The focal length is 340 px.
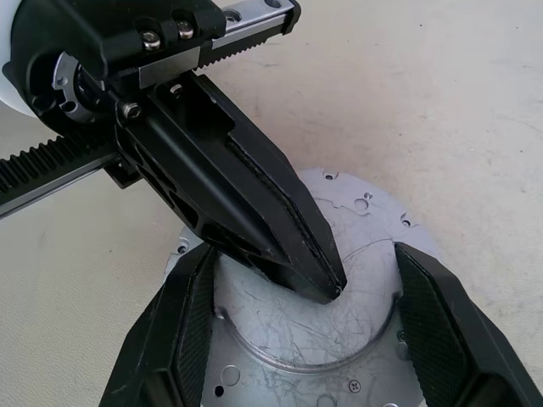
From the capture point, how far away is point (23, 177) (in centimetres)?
8.7

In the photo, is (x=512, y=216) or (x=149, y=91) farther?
(x=512, y=216)

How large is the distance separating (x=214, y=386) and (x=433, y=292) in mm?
60

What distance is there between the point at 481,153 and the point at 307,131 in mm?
91

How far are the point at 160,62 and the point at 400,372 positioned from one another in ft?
0.32

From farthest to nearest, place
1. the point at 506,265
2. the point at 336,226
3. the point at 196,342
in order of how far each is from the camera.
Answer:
the point at 506,265 > the point at 336,226 > the point at 196,342

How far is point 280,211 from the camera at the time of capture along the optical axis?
0.08 metres

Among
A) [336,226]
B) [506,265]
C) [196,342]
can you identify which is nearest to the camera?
[196,342]

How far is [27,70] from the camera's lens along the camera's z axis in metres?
0.09

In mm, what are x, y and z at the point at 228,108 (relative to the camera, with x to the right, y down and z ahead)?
(-10, -25, 91)

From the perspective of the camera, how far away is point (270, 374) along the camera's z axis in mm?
84

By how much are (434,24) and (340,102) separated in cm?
11.0

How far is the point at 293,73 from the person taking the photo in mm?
208

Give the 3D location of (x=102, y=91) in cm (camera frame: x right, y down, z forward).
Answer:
(-4.1, -2.7, 8.4)

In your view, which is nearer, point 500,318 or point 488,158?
point 500,318

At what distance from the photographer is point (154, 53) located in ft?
0.25

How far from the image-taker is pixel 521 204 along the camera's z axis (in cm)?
15.4

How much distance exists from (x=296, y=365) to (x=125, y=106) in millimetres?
77

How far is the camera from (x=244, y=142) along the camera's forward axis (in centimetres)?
8.8

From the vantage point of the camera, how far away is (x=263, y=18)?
3.95 inches

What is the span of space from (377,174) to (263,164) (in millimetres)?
96

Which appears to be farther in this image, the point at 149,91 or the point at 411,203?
the point at 411,203

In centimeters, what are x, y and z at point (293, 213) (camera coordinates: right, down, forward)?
(0.7, 0.3, 8.5)
